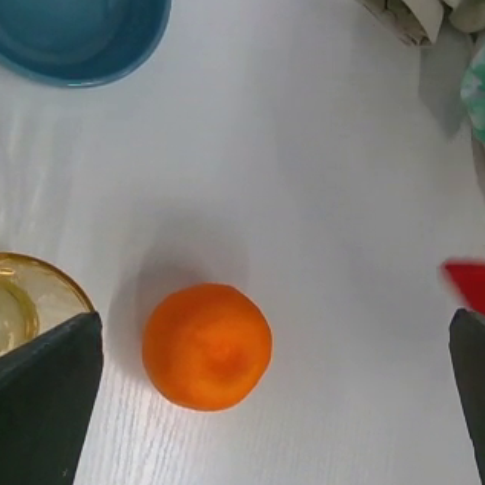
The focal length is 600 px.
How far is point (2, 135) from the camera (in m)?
0.32
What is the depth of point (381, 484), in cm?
47.4
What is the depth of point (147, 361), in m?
0.34
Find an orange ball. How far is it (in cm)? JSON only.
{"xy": [205, 348], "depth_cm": 32.9}
